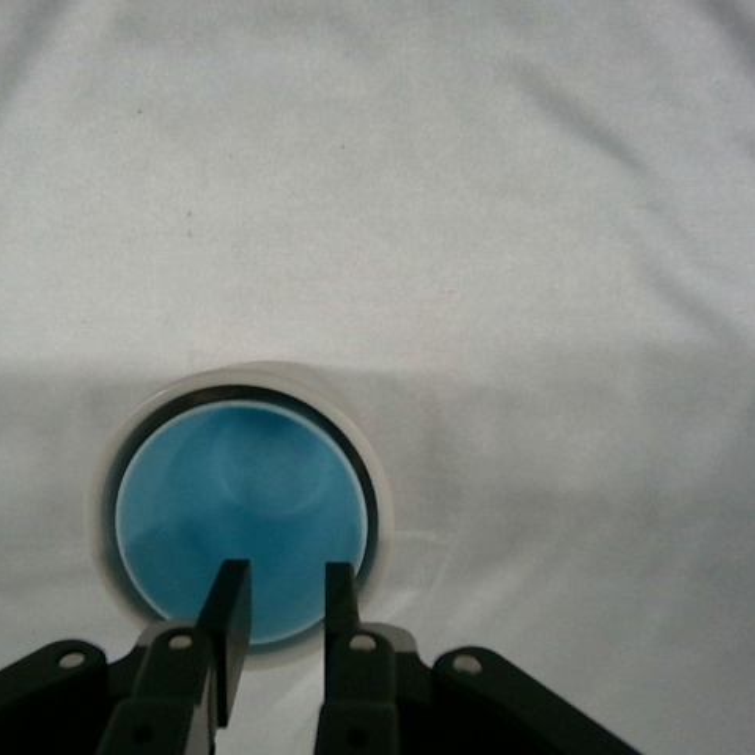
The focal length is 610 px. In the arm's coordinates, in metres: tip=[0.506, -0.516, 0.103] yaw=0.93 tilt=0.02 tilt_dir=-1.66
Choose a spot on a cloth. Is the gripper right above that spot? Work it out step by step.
Cloth: at (527, 220)
Where the gripper would land: (298, 538)
Gap right in the image ≈ 0.096 m
Gap up in the image ≈ 0.118 m
Image right, in the arm's axes = (cos(yaw), sin(yaw)) = (cos(0.93), sin(0.93)) = (0.598, 0.802)
Image up, in the arm's axes = (-sin(yaw), cos(yaw)) = (-0.802, 0.598)
Move = gap right × image right + gap up × image up = 0.096 × (0.598, 0.802) + 0.118 × (-0.802, 0.598) = (-0.037, 0.148) m
Goal = tip + move = (0.506, -0.516) + (-0.037, 0.148) = (0.469, -0.368) m
Distance to move = √((-0.037)² + 0.148²) = 0.153 m
Lined up (within 0.02 m)? 0.153 ≥ 0.02, so no
